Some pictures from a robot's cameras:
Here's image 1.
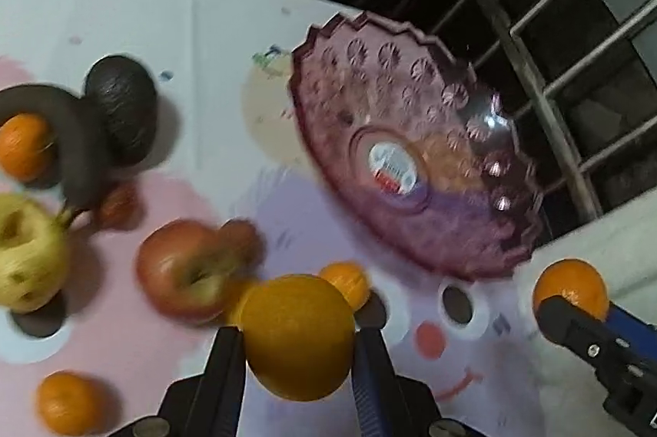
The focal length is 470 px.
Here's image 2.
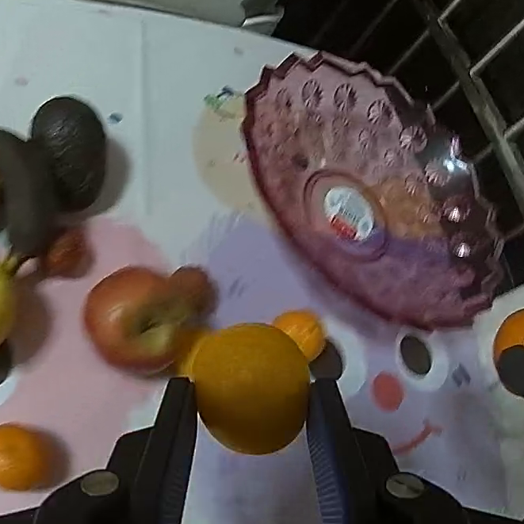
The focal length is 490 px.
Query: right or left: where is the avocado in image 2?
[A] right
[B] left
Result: B
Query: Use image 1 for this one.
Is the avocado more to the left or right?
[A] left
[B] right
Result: A
